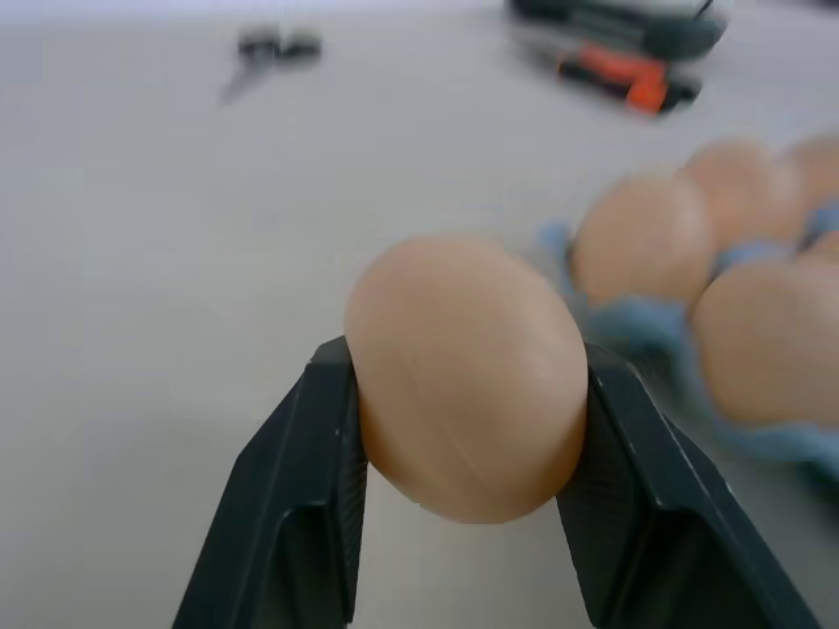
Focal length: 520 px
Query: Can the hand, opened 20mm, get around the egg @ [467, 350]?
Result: no
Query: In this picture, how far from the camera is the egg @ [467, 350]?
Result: ~68mm
